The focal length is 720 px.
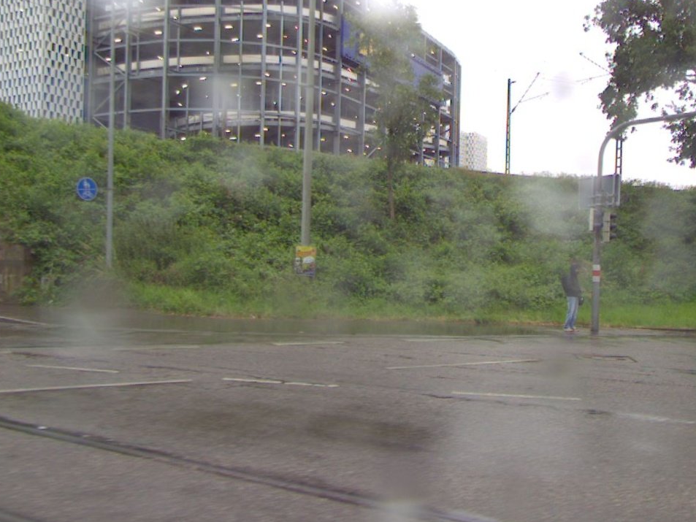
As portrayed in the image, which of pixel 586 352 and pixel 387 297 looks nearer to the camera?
pixel 586 352

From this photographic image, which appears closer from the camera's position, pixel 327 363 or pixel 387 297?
pixel 327 363

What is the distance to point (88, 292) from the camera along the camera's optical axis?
769 inches

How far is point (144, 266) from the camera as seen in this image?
20.7 metres

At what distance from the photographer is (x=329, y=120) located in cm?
7024

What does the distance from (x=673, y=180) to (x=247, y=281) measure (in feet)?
106

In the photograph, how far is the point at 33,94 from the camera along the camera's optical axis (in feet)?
215

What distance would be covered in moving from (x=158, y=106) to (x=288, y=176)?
1592 inches

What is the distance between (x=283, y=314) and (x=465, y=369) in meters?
9.45

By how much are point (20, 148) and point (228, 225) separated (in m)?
7.61

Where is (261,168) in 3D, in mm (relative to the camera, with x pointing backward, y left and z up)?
(-29251, 3485, 3633)

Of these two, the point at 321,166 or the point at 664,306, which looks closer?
the point at 664,306

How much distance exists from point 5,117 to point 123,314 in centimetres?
1047

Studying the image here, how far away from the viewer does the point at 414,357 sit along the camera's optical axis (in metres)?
11.3

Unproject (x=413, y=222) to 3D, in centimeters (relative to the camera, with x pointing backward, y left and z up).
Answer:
(-2962, -271, 154)

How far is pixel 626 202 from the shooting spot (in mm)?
38330

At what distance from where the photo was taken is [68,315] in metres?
20.4

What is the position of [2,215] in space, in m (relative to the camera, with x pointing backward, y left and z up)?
(-21.80, 10.40, 1.31)

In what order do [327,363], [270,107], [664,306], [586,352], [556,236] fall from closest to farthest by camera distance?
[327,363] < [586,352] < [664,306] < [556,236] < [270,107]

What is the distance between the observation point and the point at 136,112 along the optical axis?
7580 cm

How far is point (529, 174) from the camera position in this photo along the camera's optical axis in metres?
37.6

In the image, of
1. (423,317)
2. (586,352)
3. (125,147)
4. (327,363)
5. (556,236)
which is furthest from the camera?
(556,236)

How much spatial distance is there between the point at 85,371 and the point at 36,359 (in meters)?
1.25
